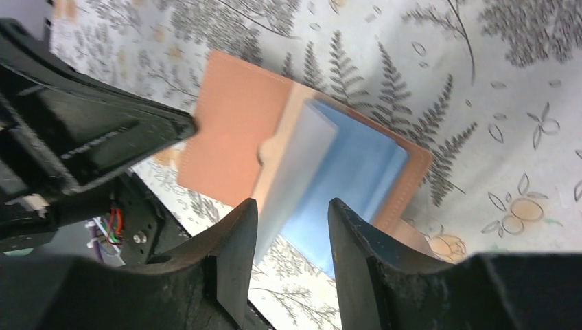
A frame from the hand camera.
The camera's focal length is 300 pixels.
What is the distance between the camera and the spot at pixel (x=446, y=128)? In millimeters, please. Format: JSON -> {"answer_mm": 161}
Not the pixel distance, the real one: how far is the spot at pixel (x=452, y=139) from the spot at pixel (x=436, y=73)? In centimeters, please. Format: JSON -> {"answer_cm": 3.6}
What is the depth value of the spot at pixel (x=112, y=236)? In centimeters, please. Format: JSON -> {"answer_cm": 36.4}
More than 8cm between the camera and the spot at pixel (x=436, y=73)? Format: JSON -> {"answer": true}
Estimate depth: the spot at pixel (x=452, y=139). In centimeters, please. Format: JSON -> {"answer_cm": 16.0}
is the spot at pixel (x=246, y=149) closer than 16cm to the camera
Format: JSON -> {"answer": false}
